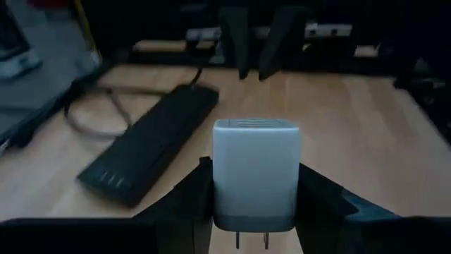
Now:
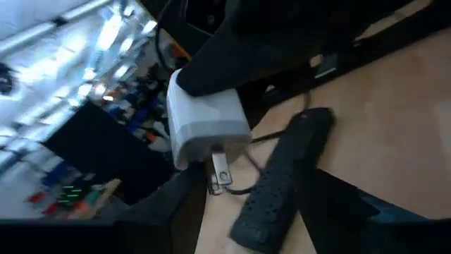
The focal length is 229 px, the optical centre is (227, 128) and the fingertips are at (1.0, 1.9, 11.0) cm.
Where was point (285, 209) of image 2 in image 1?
[157, 164]
